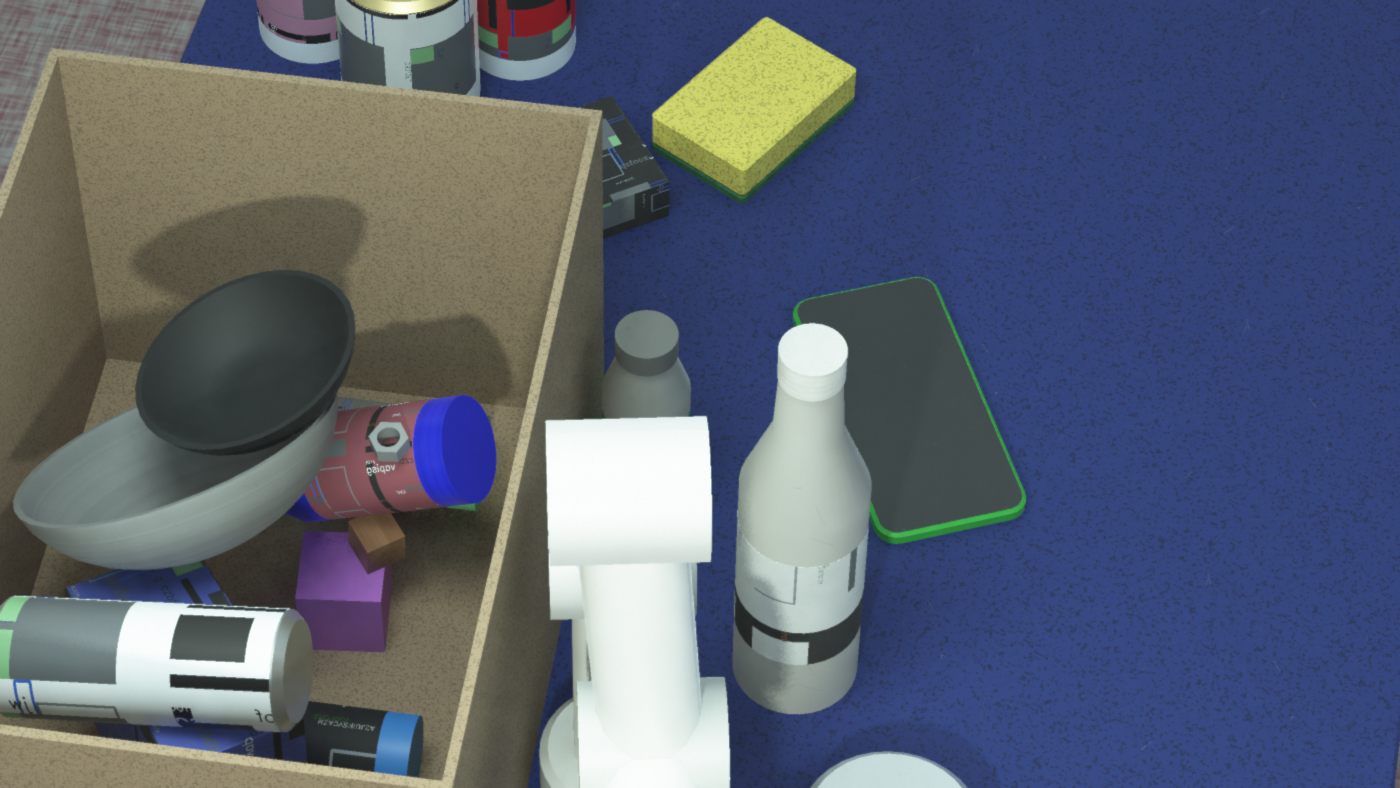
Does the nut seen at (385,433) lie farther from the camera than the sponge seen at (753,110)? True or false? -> False.
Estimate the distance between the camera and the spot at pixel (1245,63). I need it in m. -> 2.09 m.
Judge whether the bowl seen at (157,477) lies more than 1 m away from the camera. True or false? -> True.
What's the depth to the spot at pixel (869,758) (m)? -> 1.74 m.
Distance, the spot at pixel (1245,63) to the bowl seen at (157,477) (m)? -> 0.67 m.
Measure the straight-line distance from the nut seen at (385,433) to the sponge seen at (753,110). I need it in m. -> 0.36 m.
